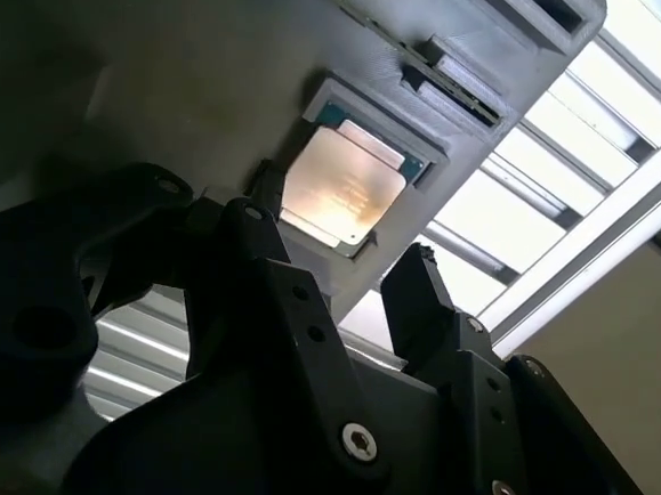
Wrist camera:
Operator: camera to the surface at x=650, y=105 distance pls
[a] 7in
[b] 15in
Robot: [a] 7in
Operator: Compare the depth of the surface at x=461, y=249 and the surface at x=1, y=105. Which is farther?
[a] the surface at x=461, y=249
[b] the surface at x=1, y=105
Robot: [a] the surface at x=461, y=249
Operator: Distance of the surface at x=75, y=253 from the lens? Roughly is fine.
Robot: 3in.
Operator: What's the depth to the surface at x=50, y=17?
[a] 6in
[b] 9in
Robot: [a] 6in
Operator: Could you figure out which of the surface at x=24, y=217 and the surface at x=408, y=13 is farther away?
[a] the surface at x=408, y=13
[b] the surface at x=24, y=217
Robot: [a] the surface at x=408, y=13
